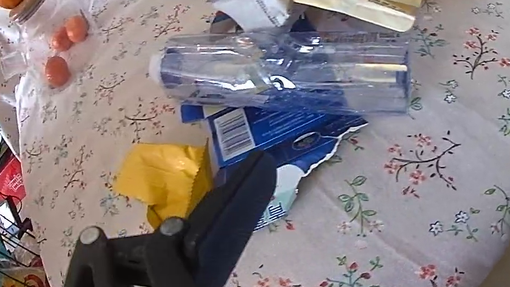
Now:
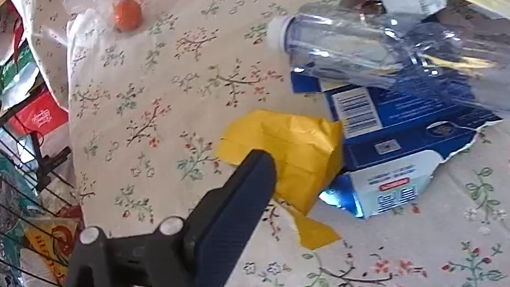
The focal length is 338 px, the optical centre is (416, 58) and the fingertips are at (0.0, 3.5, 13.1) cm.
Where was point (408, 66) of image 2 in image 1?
[259, 81]
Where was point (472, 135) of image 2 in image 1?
[334, 144]
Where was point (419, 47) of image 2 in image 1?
[271, 61]
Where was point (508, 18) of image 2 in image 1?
[350, 14]
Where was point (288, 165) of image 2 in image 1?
[168, 192]
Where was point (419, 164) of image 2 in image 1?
[281, 180]
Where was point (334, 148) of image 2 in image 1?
[197, 173]
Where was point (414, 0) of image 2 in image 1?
[261, 14]
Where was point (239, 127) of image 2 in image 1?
[127, 162]
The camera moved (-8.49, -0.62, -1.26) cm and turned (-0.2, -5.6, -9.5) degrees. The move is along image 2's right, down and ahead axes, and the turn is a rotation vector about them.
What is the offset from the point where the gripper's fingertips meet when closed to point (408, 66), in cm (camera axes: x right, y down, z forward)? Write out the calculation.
In image 1: (259, 81)
Lens distortion: too large to triangulate
Estimated depth ≈ 24.3 cm
Right of the camera = (x - centre x) * depth / focal length = (408 - 416) * 24.3 / 338 = -0.6 cm
Down from the camera = (y - centre y) * depth / focal length = (66 - 58) * 24.3 / 338 = 0.6 cm
From the fingertips = (right, down, depth) - fingertips = (-0.6, 0.6, 24.3) - (0.0, 3.5, 13.1) = (-0.6, -2.9, 11.2) cm
Would the fingertips close on that exact spot? no
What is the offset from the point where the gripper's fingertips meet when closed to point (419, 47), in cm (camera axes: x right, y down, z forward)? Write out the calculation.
In image 1: (271, 61)
Lens distortion: too large to triangulate
Estimated depth ≈ 24.3 cm
Right of the camera = (x - centre x) * depth / focal length = (419 - 416) * 24.3 / 338 = 0.2 cm
Down from the camera = (y - centre y) * depth / focal length = (47 - 58) * 24.3 / 338 = -0.8 cm
From the fingertips = (right, down, depth) - fingertips = (0.2, -0.8, 24.3) - (0.0, 3.5, 13.1) = (0.2, -4.3, 11.2) cm
Would the fingertips close on that exact spot? no
